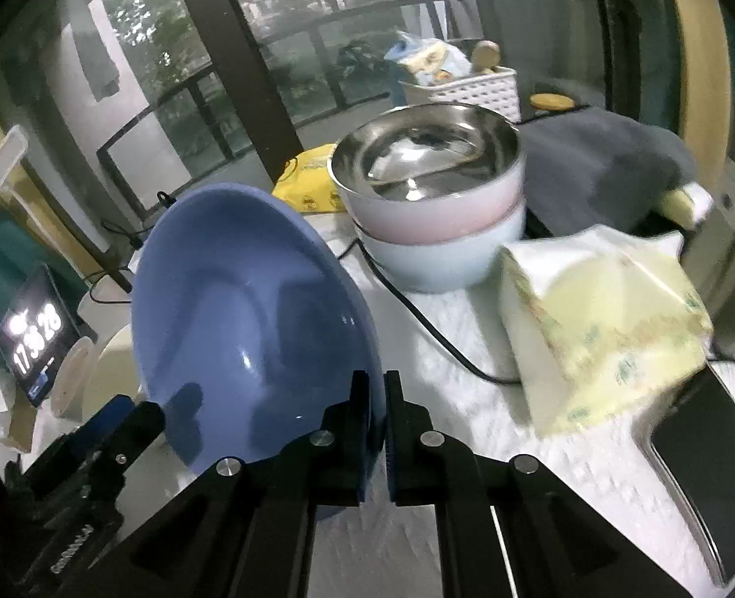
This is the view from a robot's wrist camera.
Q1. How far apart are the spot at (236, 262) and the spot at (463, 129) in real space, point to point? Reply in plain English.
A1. Straight-line distance, the spot at (236, 262) to the spot at (463, 129): 6.4 inches.

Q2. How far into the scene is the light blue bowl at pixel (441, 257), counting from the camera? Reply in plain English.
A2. Judging by eye, the light blue bowl at pixel (441, 257) is 6.3 inches from the camera.

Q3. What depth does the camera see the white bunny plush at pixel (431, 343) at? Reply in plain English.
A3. I don't see a white bunny plush.

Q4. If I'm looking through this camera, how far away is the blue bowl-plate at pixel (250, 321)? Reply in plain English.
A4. The blue bowl-plate at pixel (250, 321) appears at a camera distance of 6.9 inches.

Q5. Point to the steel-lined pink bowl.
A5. (427, 173)

